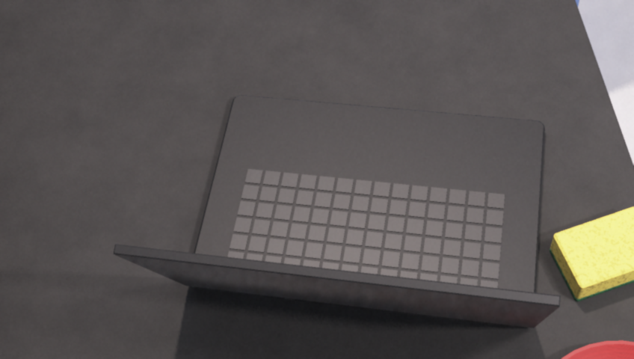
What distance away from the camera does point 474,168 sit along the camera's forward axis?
0.937 meters

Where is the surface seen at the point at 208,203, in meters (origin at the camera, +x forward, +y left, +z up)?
(0.945, 0.111, -0.025)

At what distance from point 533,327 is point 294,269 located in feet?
0.920

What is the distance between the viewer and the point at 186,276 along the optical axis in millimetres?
807

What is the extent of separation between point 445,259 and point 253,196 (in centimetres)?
20.5

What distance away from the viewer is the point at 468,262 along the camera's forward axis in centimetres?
88.5

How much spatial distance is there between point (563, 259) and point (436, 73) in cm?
26.3

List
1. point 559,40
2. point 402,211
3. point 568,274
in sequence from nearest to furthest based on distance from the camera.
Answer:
point 568,274 → point 402,211 → point 559,40

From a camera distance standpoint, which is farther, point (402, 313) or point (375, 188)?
point (375, 188)

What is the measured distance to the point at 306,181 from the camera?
94.7 cm

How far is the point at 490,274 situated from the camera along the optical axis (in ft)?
2.876

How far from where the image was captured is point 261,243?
3.004ft

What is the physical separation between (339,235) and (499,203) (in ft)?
0.530

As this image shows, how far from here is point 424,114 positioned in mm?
975

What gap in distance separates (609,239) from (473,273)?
12.9cm

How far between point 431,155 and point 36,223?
41.8 centimetres

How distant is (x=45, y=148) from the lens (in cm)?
101.3

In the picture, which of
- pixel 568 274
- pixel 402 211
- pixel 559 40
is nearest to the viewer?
pixel 568 274

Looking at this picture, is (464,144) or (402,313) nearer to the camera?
(402,313)

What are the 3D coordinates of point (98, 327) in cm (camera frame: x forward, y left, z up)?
(90.1, 21.3, -14.4)

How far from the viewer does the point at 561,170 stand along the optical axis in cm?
94.0

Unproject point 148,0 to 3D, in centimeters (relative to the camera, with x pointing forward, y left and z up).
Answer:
(110.7, 20.2, 21.5)
